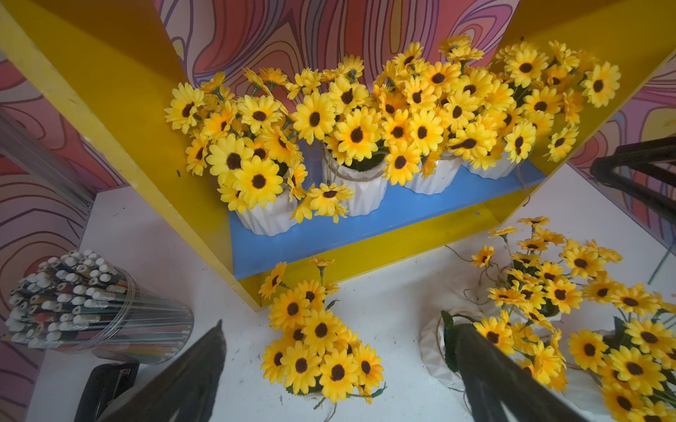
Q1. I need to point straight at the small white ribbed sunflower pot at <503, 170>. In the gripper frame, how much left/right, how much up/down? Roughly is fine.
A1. Right: 0.25 meters; down: 0.03 meters.

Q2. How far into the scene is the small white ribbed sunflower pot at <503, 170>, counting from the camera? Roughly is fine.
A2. 0.36 meters.

